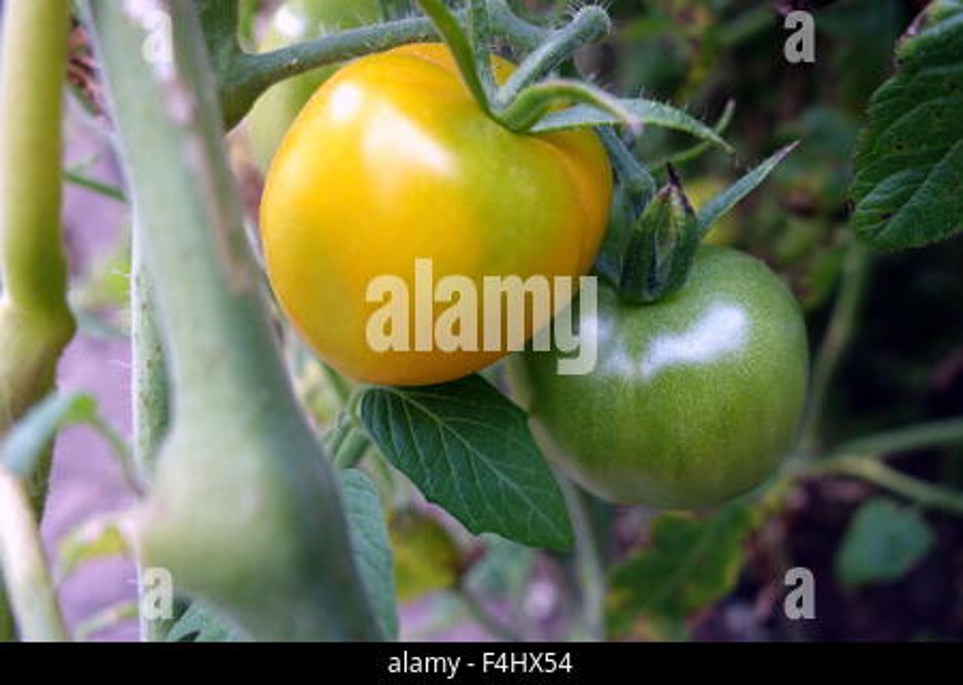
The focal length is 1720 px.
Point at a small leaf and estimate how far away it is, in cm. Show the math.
Position in the image: (469, 459)
Edges: (373, 388), (570, 534)
Span in the image = √((570 - 373)² + (534 - 388)²) = 245 px
Physical span ≈ 4.5 cm
Distance = focal length × physical span / span in the image = 1720 × 4.5 / 245 = 31.6 cm
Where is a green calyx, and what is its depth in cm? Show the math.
Position in the image: (662, 230)
Edges: (604, 277), (795, 144)
Span in the image = √((795 - 604)² + (277 - 144)²) = 233 px
Physical span ≈ 4.5 cm
Distance = focal length × physical span / span in the image = 1720 × 4.5 / 233 = 33.2 cm
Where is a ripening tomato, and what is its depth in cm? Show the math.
Position in the image: (420, 206)
Edges: (266, 257), (604, 150)
Span in the image = √((604 - 266)² + (257 - 150)²) = 355 px
Physical span ≈ 5.9 cm
Distance = focal length × physical span / span in the image = 1720 × 5.9 / 355 = 28.6 cm
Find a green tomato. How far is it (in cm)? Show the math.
Position in the image: (677, 388)
Edges: (548, 457), (803, 324)
Span in the image = √((803 - 548)² + (457 - 324)²) = 288 px
Physical span ≈ 5.5 cm
Distance = focal length × physical span / span in the image = 1720 × 5.5 / 288 = 32.8 cm
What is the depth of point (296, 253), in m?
0.286
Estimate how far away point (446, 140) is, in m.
0.281
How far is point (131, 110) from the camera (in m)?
0.222
